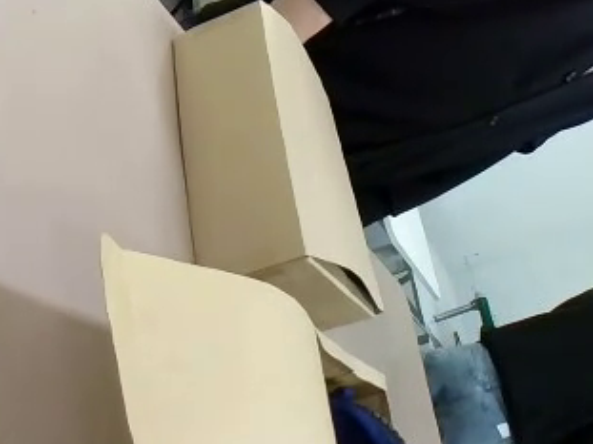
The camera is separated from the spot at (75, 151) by 40.1 cm.
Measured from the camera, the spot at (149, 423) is 25.0 cm away.
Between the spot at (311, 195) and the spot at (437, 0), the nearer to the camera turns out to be the spot at (311, 195).
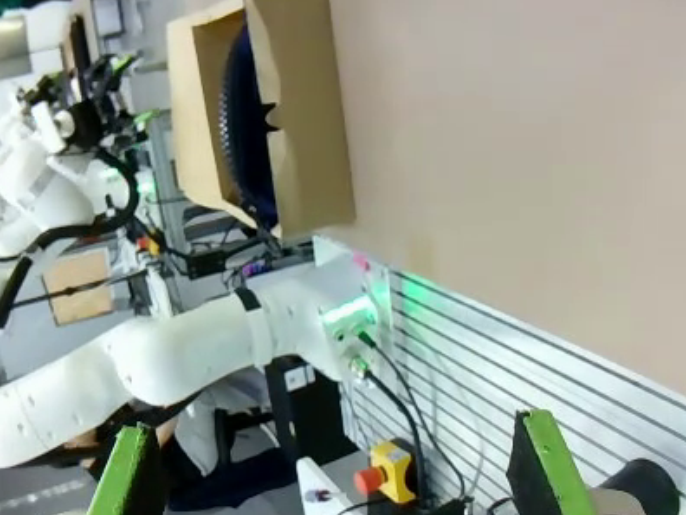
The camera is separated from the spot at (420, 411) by 92.7 cm.
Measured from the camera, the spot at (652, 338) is 34.7 cm away.
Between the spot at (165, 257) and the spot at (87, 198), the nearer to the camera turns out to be the spot at (87, 198).
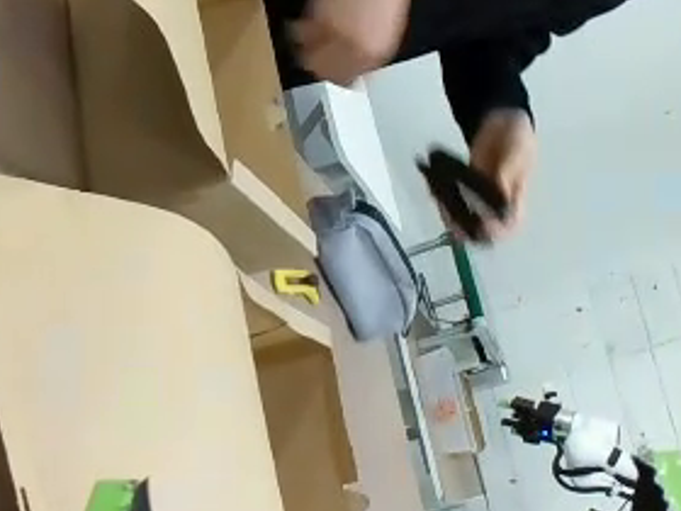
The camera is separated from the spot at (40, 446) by 24.2 cm.
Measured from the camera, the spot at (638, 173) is 399.0 cm away.
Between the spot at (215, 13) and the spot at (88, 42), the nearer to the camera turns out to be the spot at (88, 42).
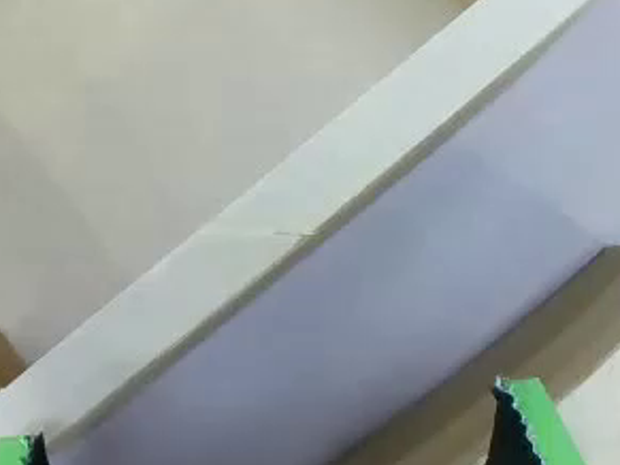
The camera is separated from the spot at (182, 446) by 23.8 cm.
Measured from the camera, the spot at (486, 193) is 24.1 cm away.
